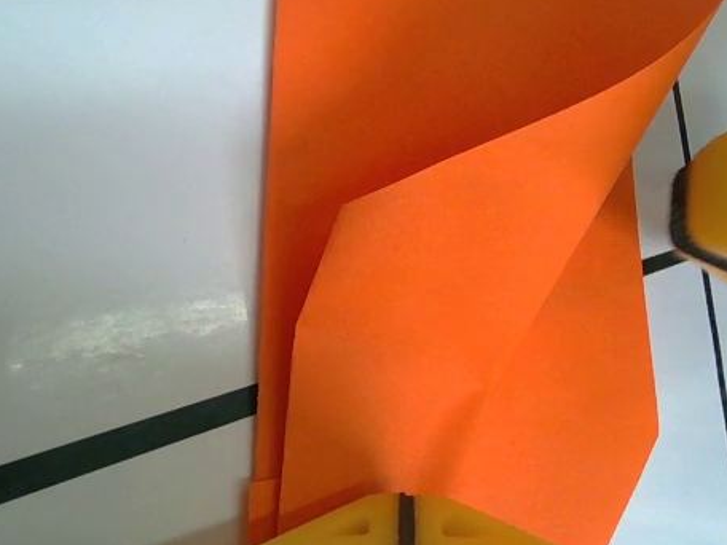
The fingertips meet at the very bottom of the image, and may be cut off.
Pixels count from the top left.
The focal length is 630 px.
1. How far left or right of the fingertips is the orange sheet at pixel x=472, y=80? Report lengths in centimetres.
Right: 1.2 centimetres.
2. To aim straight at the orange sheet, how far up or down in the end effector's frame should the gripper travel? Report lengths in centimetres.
Up: 5.7 centimetres.
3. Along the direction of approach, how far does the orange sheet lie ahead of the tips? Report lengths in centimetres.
5.2 centimetres.
